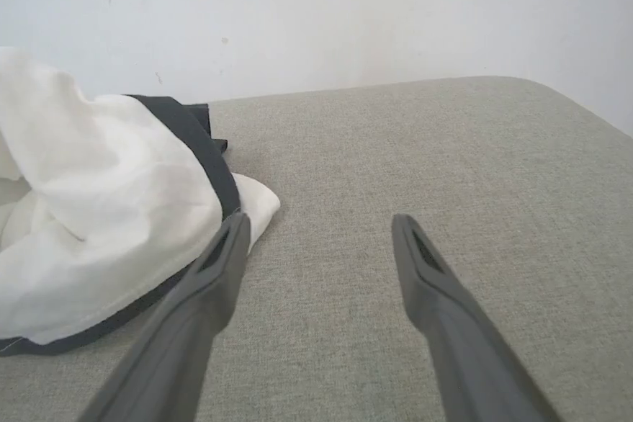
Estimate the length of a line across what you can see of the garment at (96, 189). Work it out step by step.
Actual span ≈ 14.0 cm
Edge pixels: (54, 352), (120, 96)
Span in the image = √((120 - 54)² + (352 - 96)²) = 264 px
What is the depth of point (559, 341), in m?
0.175
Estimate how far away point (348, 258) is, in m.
0.219
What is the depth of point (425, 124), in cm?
35.2
